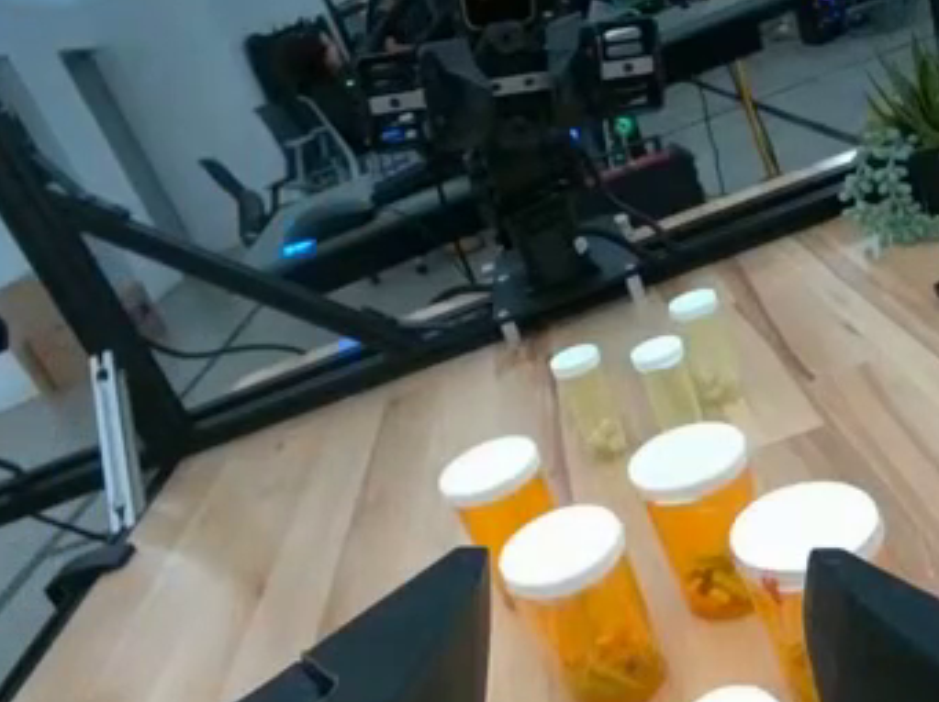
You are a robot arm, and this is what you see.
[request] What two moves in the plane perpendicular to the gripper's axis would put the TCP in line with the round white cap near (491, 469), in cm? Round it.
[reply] You'd move 5 centimeters left and 9 centimeters down.
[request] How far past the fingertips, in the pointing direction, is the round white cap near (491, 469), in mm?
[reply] The round white cap near (491, 469): 258 millimeters.
